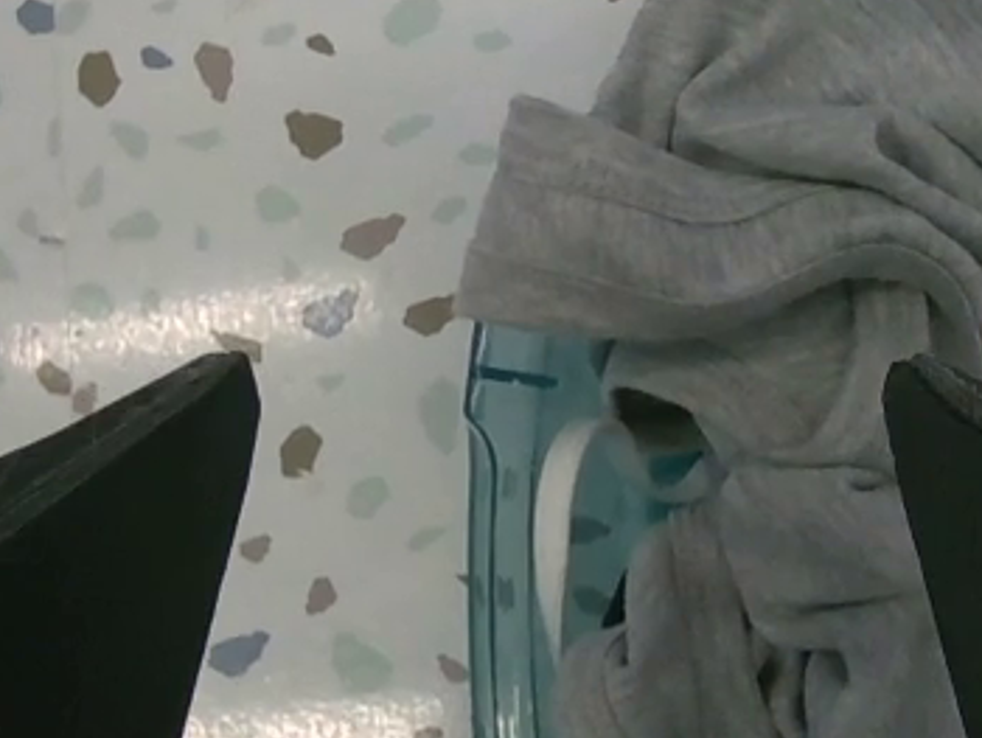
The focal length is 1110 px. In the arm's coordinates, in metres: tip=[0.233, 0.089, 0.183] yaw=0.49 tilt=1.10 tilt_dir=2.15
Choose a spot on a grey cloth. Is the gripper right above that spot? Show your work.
Grey cloth: pixel (910, 113)
Going straight down, the gripper lands at: (674, 439)
Gap right in the picture ≈ 0.056 m
Gap up in the picture ≈ 0.055 m
Picture right, in the arm's axes = (cos(yaw), sin(yaw)) = (cos(0.49), sin(0.49)) = (0.882, 0.471)
Picture up, in the arm's axes = (-sin(yaw), cos(yaw)) = (-0.471, 0.882)
Move = gap right × picture right + gap up × picture up = 0.056 × (0.882, 0.471) + 0.055 × (-0.471, 0.882) = (0.023, 0.075) m
New position = tip + move = (0.233, 0.089) + (0.023, 0.075) = (0.256, 0.164) m
Length of the move = √(0.023² + 0.075²) = 0.078 m
Lined up (within 0.02 m)? 0.078 ≥ 0.02, so no
